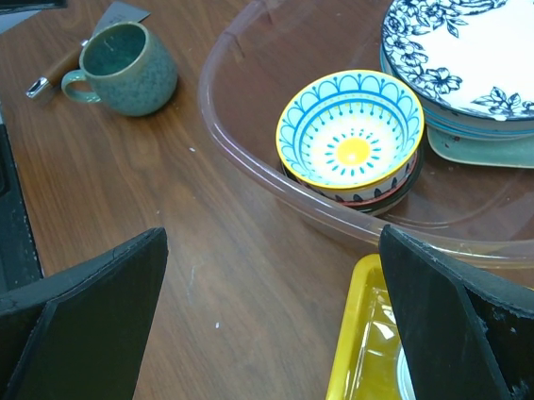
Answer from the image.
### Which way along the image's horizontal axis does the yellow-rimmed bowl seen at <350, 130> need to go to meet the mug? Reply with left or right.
Left.

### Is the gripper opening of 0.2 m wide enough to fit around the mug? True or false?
True.

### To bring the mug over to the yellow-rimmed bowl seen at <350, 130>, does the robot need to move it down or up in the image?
Down.

